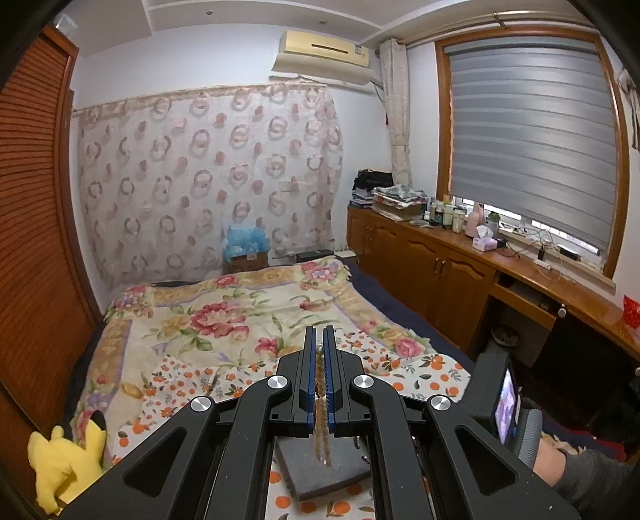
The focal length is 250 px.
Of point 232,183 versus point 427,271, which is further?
point 232,183

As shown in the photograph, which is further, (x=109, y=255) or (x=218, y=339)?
(x=109, y=255)

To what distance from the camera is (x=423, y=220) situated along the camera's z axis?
1721 mm

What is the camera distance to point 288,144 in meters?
1.85

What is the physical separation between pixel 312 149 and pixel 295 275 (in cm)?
119.1

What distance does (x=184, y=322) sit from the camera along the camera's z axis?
1.00 m

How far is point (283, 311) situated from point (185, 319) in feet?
1.57

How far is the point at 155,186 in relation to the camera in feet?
4.96

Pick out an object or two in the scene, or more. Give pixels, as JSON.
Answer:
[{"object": "pearl necklace", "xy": [321, 416]}, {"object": "yellow plush toy", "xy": [64, 460]}]

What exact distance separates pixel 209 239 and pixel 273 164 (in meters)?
0.82

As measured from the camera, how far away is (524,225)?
1.23 meters

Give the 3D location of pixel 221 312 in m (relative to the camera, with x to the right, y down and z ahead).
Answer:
(-0.466, 0.191, 1.087)

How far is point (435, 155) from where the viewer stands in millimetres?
1719

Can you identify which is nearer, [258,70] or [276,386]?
[276,386]

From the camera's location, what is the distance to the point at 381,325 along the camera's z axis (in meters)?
1.03

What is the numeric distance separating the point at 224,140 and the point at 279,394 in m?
2.03

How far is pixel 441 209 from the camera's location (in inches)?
67.55

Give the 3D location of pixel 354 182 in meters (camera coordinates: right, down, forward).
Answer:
(0.330, -0.859, 2.241)
